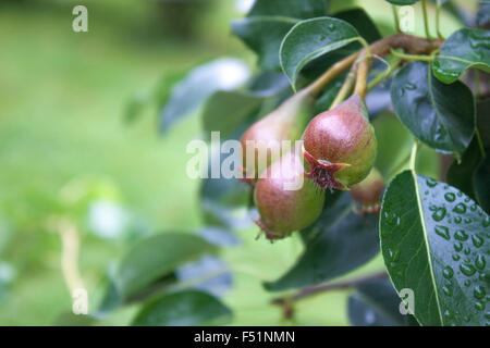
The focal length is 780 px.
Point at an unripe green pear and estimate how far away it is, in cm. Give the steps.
Location: (340, 145)
Endpoints: (329, 188), (354, 94)
Size in pixels = sqrt((354 - 329)^2 + (188 - 94)^2) = 97 px
Real size: about 4.2 cm
Depth = focal length * real size / size in pixels = 780 * 4.2 / 97 = 33.8 cm
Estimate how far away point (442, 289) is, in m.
0.344
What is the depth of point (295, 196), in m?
0.354
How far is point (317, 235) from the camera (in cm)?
44.5
